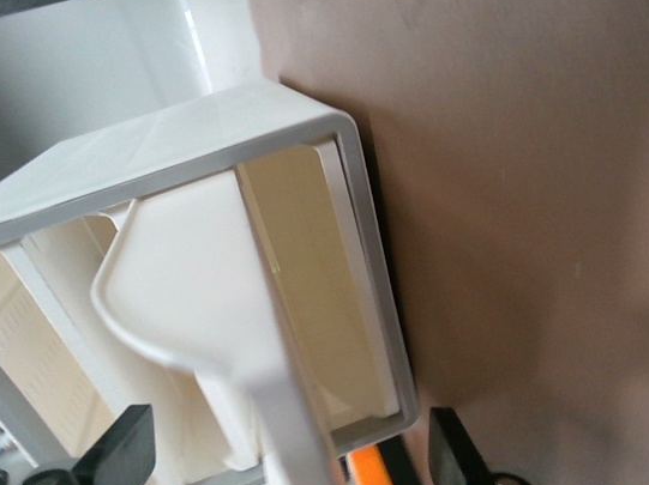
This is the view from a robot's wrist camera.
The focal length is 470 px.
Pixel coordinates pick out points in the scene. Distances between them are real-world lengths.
The distance separating pixel 198,167 and pixel 628,424 is roughly 0.24 m.
Of pixel 368,474 and pixel 103,145, the one sitting further away is pixel 368,474.
A straight line from pixel 368,474 to pixel 270,1 would be 0.53 m long.
Pixel 270,1 sits 0.49 m from the camera.
The distance from the camera to pixel 628,424 is 0.13 m.
Of the two, pixel 198,167 and pixel 565,163, the farther is pixel 198,167.
